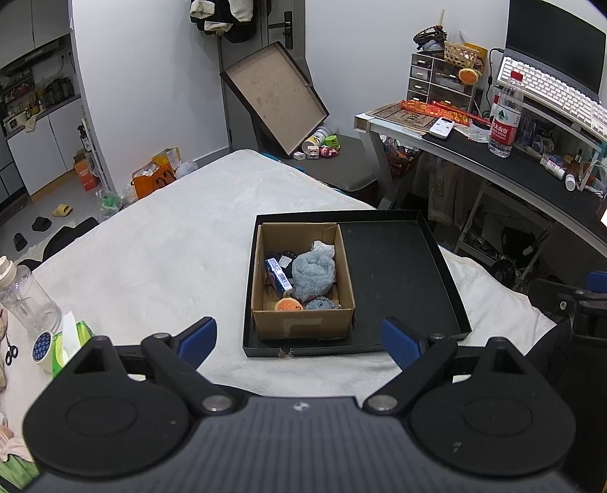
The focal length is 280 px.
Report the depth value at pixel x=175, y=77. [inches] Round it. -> Approx. 53 inches
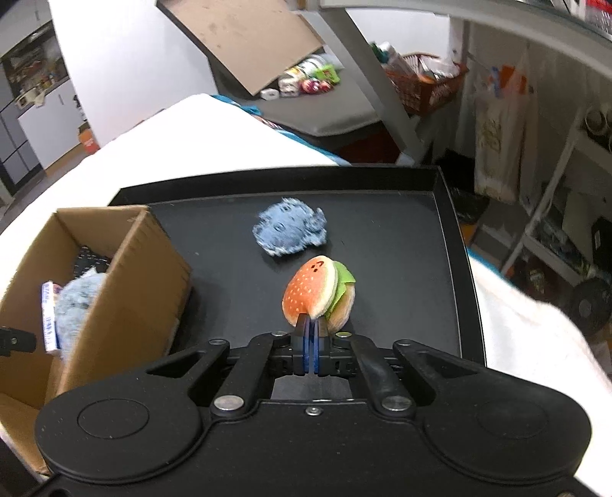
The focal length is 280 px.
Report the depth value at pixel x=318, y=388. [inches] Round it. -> Approx. 7 inches
